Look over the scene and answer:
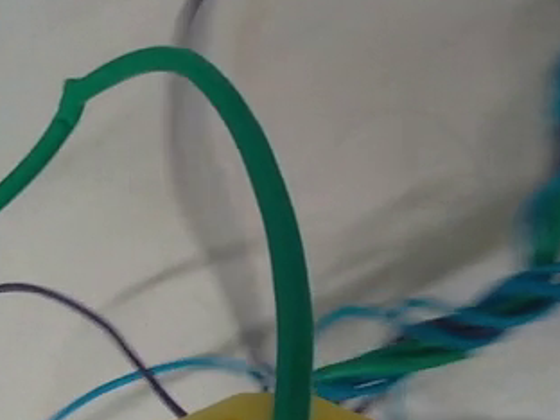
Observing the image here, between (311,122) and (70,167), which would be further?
(70,167)

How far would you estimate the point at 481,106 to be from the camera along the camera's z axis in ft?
0.500

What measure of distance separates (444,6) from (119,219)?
97 mm

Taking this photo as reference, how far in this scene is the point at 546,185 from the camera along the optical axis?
0.150 m

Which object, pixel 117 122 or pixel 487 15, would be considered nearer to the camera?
pixel 487 15

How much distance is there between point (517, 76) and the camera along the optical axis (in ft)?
0.490

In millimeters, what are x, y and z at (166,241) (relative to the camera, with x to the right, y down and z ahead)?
(-29, 8, 182)

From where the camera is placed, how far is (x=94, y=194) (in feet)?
0.617

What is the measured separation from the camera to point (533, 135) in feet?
0.490

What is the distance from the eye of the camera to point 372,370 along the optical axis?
163 millimetres

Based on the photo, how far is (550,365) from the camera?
15.3 cm

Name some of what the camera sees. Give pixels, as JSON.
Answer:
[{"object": "teal-green wire", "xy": [271, 234]}]

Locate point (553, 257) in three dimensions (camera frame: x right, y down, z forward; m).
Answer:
(0.058, 0.010, 0.150)

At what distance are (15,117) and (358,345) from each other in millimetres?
112

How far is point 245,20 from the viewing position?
16.9 cm

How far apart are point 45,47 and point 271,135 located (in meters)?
0.070

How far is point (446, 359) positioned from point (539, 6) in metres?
0.079
